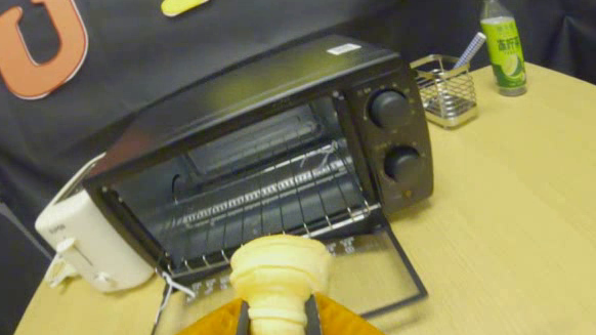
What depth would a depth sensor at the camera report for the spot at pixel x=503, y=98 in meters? 0.473 m.
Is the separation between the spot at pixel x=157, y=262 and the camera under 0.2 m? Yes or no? No.
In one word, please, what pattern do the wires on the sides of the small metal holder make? Grid
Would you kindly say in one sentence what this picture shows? A gripper holds a pale yellow object in front of an open black toaster oven on a light tabletop, with a white toaster on the left and a wire basket and a green bottle on the right.
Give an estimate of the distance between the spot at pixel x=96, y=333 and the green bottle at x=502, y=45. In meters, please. 0.746 m.
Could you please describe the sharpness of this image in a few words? Slightly soft and blurry
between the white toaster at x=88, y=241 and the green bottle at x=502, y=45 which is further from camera The green bottle.
